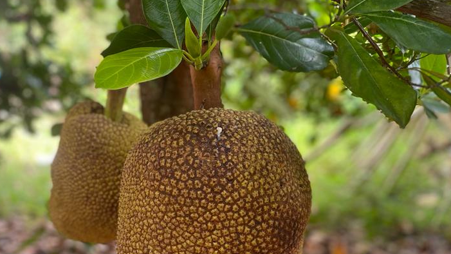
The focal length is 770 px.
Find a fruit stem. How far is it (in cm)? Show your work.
Position in the image: (208, 82)
Edges: (203, 107), (217, 43)
Size in the image = sqrt((217 - 203)**2 + (107 - 43)**2) = 66 px
Real size ~ 9.8 cm
Distance from the camera = focal length * real size / size in the image = 770 * 9.8 / 66 = 114.3 cm
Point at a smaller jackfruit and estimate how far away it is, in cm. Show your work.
Position in the image: (89, 172)
Edges: (78, 240), (101, 106)
Size in the image = sqrt((101 - 78)**2 + (240 - 106)**2) = 136 px
Real size ~ 24.1 cm
Distance from the camera = focal length * real size / size in the image = 770 * 24.1 / 136 = 136.4 cm
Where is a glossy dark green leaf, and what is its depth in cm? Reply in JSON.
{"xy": [419, 33], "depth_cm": 96.8}
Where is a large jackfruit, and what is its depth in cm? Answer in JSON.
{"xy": [211, 225], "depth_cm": 105.0}
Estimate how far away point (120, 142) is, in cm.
136.6
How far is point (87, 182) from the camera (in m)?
1.36
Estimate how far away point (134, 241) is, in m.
1.11
